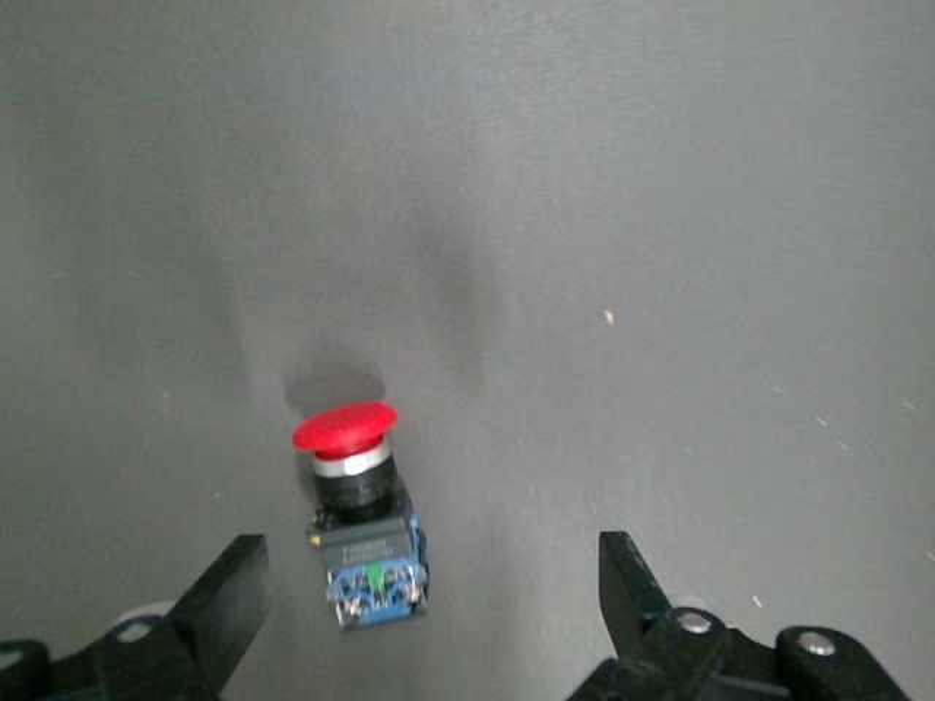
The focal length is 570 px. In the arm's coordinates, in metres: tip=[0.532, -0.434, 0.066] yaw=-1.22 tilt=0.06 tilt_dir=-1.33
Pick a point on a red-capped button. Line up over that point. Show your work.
Red-capped button: at (360, 504)
Spot straight below the gripper: (437, 488)
Gap right in the picture ≈ -0.028 m
Gap up in the picture ≈ 0.005 m, ignoring height (the point only appears below the landing spot because of the viewpoint)
Picture right, in the arm's axes = (cos(yaw), sin(yaw)) = (cos(-1.22), sin(-1.22)) = (0.344, -0.939)
Picture up, in the arm's axes = (-sin(yaw), cos(yaw)) = (0.939, 0.344)
Move = gap right * picture right + gap up * picture up = -0.028 * (0.344, -0.939) + 0.005 * (0.939, 0.344) = (-0.005, 0.028) m
New position = tip + move = (0.532, -0.434) + (-0.005, 0.028) = (0.527, -0.406) m
Length of the move = sqrt((-0.005)^2 + 0.028^2) = 0.028 m
Lined up before moving (within 0.02 m)? 0.028 >= 0.02, so no
